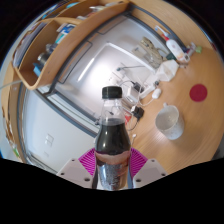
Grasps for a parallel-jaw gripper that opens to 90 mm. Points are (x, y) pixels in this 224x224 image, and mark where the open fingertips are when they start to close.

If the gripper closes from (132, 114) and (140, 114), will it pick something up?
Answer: Yes

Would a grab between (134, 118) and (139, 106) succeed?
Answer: Yes

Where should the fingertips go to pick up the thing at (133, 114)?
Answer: [[135, 118], [139, 105]]

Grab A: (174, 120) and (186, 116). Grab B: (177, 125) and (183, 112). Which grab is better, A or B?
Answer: A

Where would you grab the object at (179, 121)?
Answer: [[159, 132], [180, 112]]

